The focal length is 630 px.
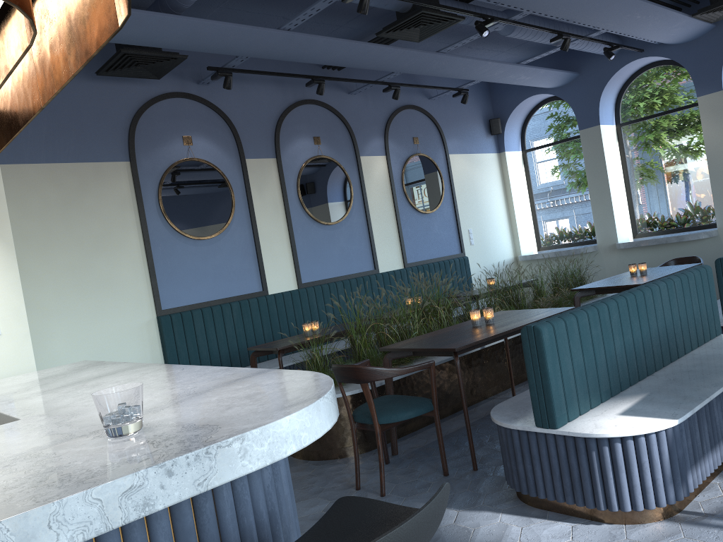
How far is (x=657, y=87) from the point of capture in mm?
8671

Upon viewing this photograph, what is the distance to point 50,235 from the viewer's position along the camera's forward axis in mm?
5537

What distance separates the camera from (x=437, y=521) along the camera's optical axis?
1.16 meters

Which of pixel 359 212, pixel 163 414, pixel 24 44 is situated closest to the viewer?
pixel 163 414

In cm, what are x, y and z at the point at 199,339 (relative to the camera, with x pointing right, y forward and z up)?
(-163, 629, -69)

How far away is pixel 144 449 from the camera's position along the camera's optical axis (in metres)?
1.24

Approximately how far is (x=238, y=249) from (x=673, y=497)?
4980mm

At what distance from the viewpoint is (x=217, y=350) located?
253 inches

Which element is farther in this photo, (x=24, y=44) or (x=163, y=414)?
(x=24, y=44)

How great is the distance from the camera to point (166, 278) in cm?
621

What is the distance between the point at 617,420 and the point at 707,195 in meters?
6.67

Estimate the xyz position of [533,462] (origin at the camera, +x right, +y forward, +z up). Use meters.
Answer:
(0.85, 3.09, -0.95)

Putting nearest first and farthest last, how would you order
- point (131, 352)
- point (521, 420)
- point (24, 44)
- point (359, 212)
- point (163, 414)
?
point (163, 414), point (24, 44), point (521, 420), point (131, 352), point (359, 212)

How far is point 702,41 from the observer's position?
25.4 feet

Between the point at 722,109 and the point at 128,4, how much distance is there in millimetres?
7910

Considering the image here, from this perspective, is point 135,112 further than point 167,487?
Yes

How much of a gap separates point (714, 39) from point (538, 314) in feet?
17.1

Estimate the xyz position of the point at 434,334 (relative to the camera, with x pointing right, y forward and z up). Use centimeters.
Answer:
(53, 458, -46)

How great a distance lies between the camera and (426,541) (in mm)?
1129

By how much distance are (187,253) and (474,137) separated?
522cm

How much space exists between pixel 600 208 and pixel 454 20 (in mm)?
4280

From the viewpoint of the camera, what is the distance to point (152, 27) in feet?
15.8

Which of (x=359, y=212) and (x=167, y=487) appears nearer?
(x=167, y=487)
